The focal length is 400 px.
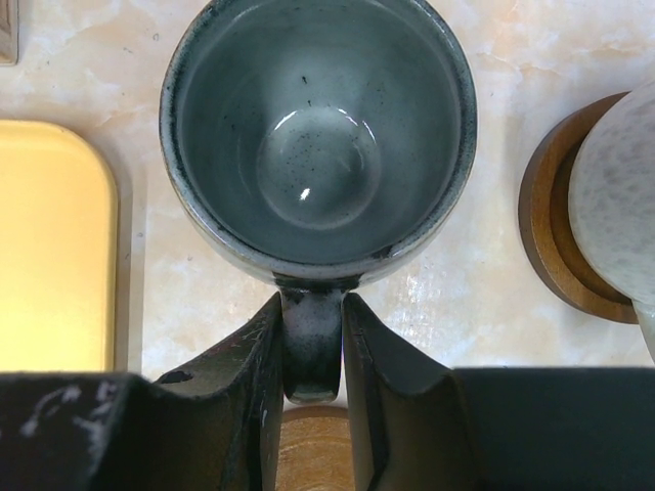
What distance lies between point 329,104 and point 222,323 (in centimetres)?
11.4

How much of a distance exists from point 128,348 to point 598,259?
21.0 cm

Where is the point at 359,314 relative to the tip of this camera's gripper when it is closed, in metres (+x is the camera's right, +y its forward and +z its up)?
(0.013, -0.027, 0.000)

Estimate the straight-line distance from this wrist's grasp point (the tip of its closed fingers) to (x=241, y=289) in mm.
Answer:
57

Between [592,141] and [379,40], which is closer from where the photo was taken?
[379,40]

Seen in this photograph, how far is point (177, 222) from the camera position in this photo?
0.190m

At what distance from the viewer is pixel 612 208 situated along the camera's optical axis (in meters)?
0.140

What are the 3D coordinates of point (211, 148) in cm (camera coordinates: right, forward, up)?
(-3.5, 12.1, 3.0)

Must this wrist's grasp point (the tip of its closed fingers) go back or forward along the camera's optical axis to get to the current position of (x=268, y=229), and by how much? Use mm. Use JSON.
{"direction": "back", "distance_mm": 20}

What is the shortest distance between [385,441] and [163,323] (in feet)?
0.503

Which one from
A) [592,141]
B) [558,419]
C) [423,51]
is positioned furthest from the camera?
[592,141]

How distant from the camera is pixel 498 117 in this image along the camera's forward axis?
19.3 centimetres

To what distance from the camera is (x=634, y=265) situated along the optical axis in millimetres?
139

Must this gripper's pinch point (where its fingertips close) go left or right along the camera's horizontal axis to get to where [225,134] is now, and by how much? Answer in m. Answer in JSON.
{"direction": "left", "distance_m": 0.028}

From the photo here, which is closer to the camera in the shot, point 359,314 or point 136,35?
point 359,314

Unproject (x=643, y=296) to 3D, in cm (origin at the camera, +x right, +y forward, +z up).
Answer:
(11.8, 14.8, -1.8)

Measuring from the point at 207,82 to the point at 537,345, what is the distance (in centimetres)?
18.7

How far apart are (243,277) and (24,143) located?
119 millimetres

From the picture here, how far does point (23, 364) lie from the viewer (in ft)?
0.618

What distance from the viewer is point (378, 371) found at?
0.079 meters

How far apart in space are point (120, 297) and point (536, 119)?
8.61 inches

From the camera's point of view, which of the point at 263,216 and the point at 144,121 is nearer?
the point at 263,216

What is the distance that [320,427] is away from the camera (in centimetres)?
18.4

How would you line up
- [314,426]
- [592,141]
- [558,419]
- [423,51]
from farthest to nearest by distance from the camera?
1. [314,426]
2. [592,141]
3. [423,51]
4. [558,419]

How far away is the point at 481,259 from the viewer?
0.195 meters

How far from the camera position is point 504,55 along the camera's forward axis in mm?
192

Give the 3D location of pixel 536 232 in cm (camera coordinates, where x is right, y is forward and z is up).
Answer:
(9.7, 18.5, 0.8)
